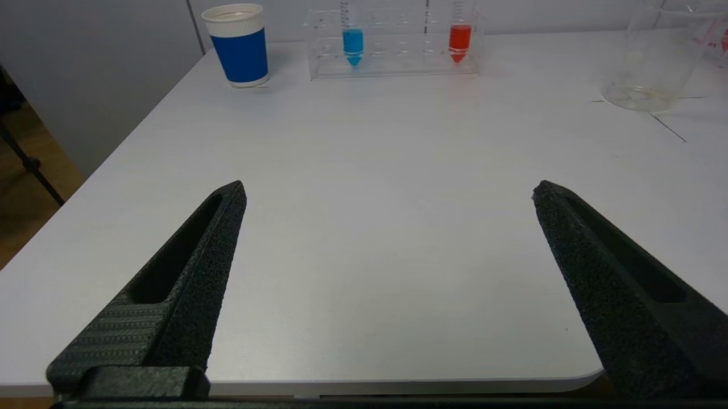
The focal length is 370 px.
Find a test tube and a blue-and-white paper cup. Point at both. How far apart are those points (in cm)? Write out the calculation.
Test tube: pixel (352, 33), depth: about 50.2 cm
Blue-and-white paper cup: pixel (234, 20), depth: about 45.5 cm
Offset across the image: about 14.8 cm
Depth offset = 50.2 - 45.5 = 4.7 cm
Distance = sqrt(offset across the image^2 + depth offset^2) = sqrt(14.8^2 + 4.7^2) = 15.5 cm
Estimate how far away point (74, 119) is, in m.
0.827
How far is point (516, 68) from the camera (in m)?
0.538
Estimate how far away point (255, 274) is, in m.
0.269
